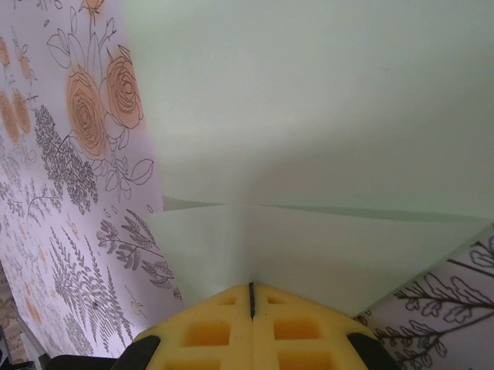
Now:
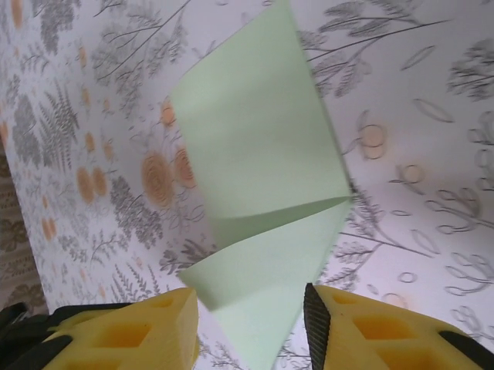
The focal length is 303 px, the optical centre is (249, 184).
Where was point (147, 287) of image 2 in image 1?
[86, 263]
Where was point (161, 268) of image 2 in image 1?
[99, 243]
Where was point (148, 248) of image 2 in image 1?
[83, 213]
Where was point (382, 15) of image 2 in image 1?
out of view
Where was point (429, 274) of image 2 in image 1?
out of view
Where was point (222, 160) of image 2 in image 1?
[180, 78]
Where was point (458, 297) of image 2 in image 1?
out of view
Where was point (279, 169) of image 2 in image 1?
[290, 96]
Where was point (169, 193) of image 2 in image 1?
[102, 136]
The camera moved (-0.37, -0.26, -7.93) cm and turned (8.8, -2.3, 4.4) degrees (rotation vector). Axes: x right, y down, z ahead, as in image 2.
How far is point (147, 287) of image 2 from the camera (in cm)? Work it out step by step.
In image 1: (86, 263)
Lens distortion: small
Without the rotation = (86, 263) rotated by (-8.8, 2.3, -4.4) degrees = (101, 326)
Disparity in x = 101 − 147 = -46 px
Pixels from centre = 101 − 249 = -148 px
Depth = (focal length × move right − pixels from centre × move ahead) / disparity = (303 × (-0.37) − (-148) × (-7.93)) / (-46) = (-112.11 − 1173.64) / (-46) = -1285.75 / (-46) = 28.0 cm
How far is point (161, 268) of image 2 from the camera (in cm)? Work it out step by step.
In image 1: (99, 243)
Lens distortion: small
Without the rotation = (99, 243) rotated by (-8.8, 2.3, -4.4) degrees = (114, 303)
Disparity in x = 114 − 161 = -47 px
Pixels from centre = 114 − 249 = -135 px
Depth = (focal length × move right − pixels from centre × move ahead) / disparity = (303 × (-0.37) − (-135) × (-7.93)) / (-47) = (-112.11 − 1070.55) / (-47) = -1182.66 / (-47) = 25.2 cm
